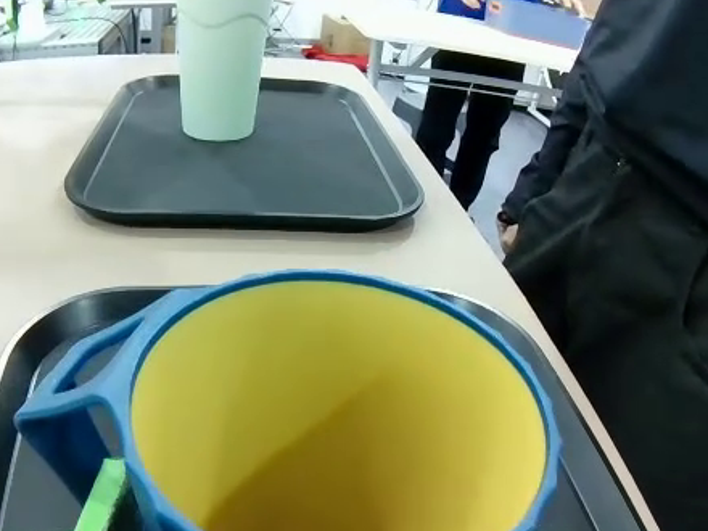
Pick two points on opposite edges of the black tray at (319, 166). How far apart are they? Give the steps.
Physical size ≈ 26.6 cm
Opposite edges: (83, 148), (402, 158)
Apparent size = √((402 - 83)² + (158 - 148)²) = 319 px
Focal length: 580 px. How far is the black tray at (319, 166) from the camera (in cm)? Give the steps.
Distance = focal length × physical size / apparent size = 580 × 26.6 / 319 = 48.4 cm
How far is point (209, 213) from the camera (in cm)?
37.2
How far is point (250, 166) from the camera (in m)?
0.463
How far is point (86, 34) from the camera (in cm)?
152.7
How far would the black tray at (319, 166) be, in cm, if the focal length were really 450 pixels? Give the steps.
Distance = focal length × physical size / apparent size = 450 × 26.6 / 319 = 37.5 cm
